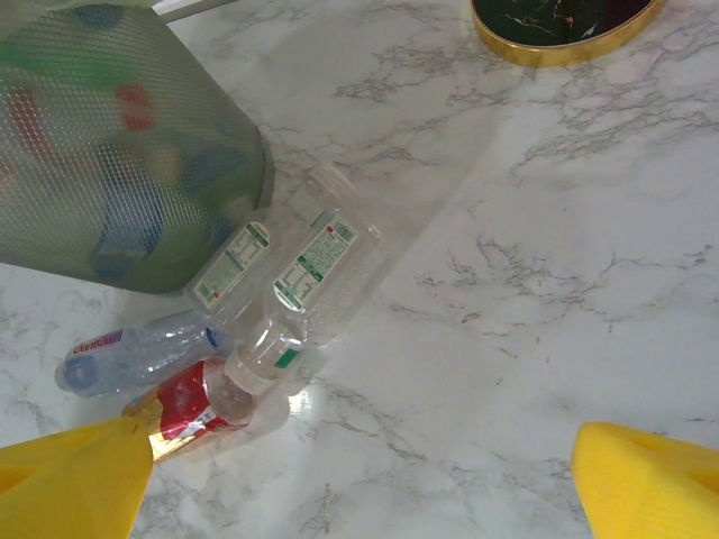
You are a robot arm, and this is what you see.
**Question:** Which direction along each gripper axis, and how far, to get the fingertips on the bin at (111, 146)? Answer in cm.
**Answer:** 15.6 cm to the left, 3.0 cm up and 20.8 cm forward

